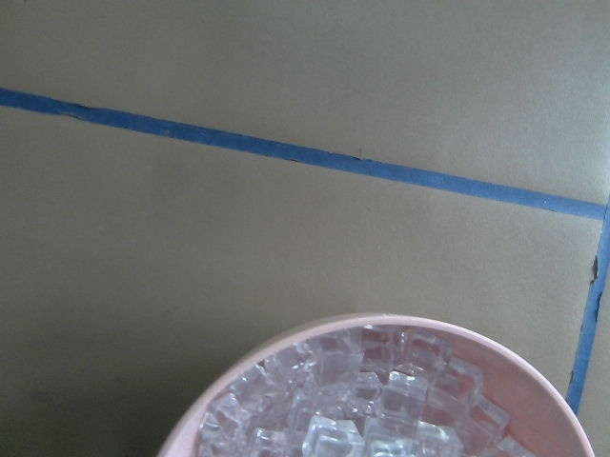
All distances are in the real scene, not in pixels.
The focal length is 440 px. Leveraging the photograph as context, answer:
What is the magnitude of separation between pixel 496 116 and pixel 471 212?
0.063 meters

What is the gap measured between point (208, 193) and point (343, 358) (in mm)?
126

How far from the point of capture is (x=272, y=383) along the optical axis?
224 millimetres

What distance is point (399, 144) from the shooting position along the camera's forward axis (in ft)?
0.908

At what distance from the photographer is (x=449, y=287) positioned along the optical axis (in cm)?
28.4

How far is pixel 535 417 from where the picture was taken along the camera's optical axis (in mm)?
213

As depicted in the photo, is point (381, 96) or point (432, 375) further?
point (381, 96)

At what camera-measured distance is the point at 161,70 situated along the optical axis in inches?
10.39

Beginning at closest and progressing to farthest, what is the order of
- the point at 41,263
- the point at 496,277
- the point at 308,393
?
1. the point at 308,393
2. the point at 41,263
3. the point at 496,277

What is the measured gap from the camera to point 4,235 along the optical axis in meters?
0.261

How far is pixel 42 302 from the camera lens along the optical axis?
26.5 centimetres

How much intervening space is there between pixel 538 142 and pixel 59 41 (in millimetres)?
301

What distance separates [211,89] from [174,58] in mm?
28

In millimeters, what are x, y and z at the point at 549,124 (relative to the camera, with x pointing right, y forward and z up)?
(157, 284, 66)

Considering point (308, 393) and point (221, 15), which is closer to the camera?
point (308, 393)

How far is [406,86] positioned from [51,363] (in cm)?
27.6

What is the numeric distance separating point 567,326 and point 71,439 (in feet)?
1.066

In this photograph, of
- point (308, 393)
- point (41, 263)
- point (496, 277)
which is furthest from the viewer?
point (496, 277)

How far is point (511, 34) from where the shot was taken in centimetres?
27.9

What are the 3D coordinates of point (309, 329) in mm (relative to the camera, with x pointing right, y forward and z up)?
(1, 178, -42)

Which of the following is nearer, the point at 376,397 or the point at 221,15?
the point at 376,397

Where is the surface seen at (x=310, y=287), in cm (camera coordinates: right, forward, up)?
(0.3, 27.7, -3.8)

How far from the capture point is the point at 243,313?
0.274 metres
